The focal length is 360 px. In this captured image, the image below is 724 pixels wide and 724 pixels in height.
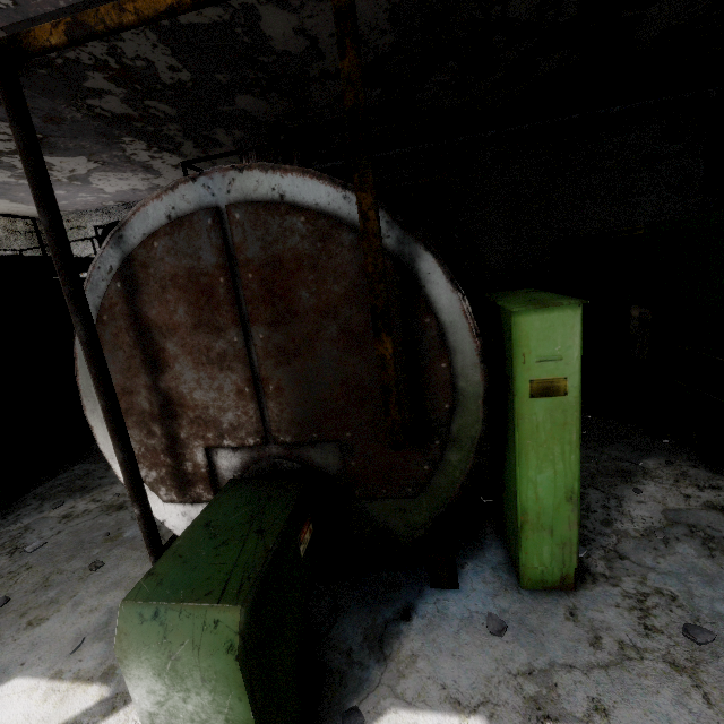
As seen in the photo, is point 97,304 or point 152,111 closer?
point 97,304

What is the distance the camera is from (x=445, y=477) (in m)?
3.00

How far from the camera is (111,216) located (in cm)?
1511

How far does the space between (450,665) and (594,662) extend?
39.3 inches

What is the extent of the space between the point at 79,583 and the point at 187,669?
10.4ft

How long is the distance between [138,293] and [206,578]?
2216 mm

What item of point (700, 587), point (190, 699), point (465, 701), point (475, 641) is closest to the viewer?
point (190, 699)

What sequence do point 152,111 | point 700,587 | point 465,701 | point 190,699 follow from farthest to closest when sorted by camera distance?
point 152,111 → point 700,587 → point 465,701 → point 190,699

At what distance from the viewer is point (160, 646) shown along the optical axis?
184 cm

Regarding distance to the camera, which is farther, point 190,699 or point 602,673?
point 602,673

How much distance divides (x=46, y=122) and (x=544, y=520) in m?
11.7

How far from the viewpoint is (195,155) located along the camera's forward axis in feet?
35.7

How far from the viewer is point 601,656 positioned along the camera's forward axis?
8.45 feet

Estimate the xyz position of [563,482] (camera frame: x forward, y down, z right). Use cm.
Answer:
(287, 95, 160)

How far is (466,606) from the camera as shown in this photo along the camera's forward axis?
121 inches

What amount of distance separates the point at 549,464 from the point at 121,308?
12.1ft

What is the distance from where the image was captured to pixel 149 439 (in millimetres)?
3311

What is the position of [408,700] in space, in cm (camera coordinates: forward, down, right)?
(247, 231, 32)

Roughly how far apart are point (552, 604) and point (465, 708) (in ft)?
3.68

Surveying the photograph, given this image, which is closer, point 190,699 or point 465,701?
point 190,699

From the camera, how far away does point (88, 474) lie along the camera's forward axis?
652cm

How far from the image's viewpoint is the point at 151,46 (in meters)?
5.98

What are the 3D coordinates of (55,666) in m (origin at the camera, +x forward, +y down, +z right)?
(3.04, 2.56, -2.57)
